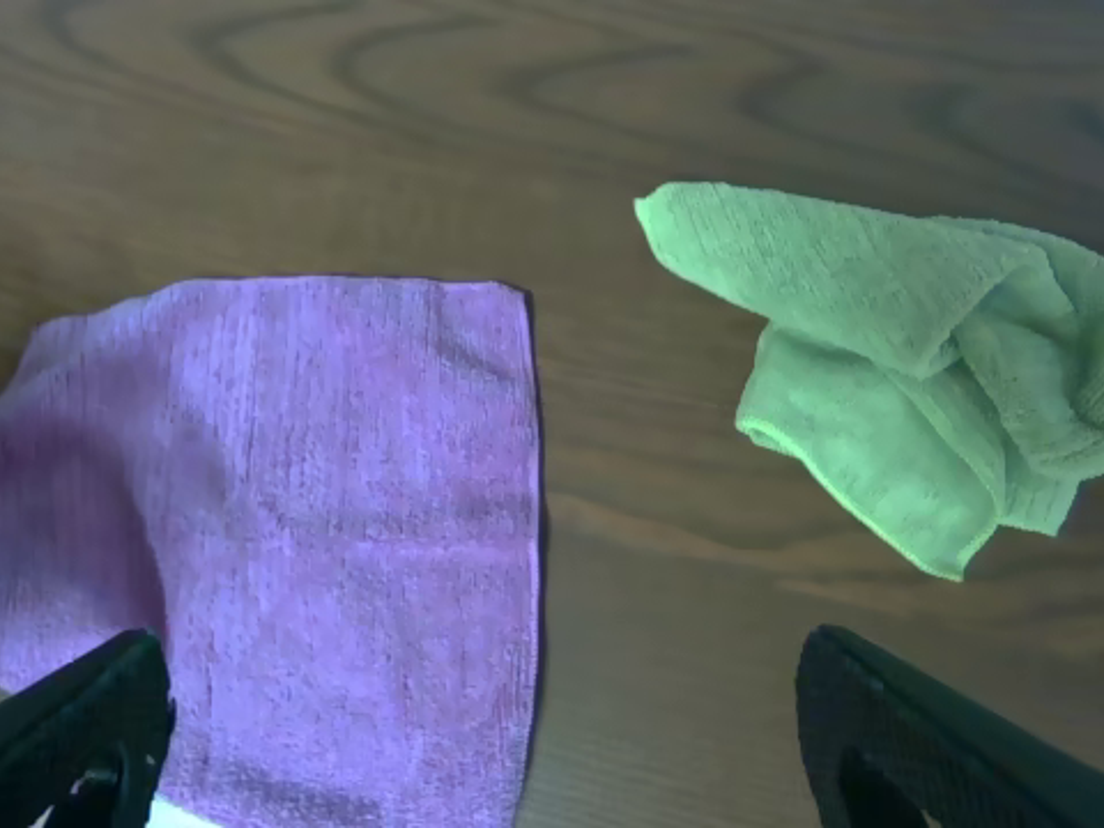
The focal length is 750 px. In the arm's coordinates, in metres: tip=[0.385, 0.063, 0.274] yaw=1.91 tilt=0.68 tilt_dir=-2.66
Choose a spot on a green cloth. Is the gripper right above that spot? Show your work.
Green cloth: pixel (980, 366)
Going straight down, the gripper lands at: (537, 620)
Gap right in the picture ≈ 0.201 m
Gap up in the picture ≈ 0.113 m
Picture right, in the arm's axes = (cos(yaw), sin(yaw)) = (cos(1.91), sin(1.91)) = (-0.333, 0.943)
Picture up, in the arm's axes = (-sin(yaw), cos(yaw)) = (-0.943, -0.333)
Move = gap right * picture right + gap up * picture up = 0.201 * (-0.333, 0.943) + 0.113 * (-0.943, -0.333) = (-0.173, 0.152) m
Target = tip + move = (0.385, 0.063) + (-0.173, 0.152) = (0.212, 0.215) m
Length of the move = sqrt((-0.173)^2 + 0.152^2) = 0.230 m
Lined up (within 0.02 m)? 0.230 >= 0.02, so no
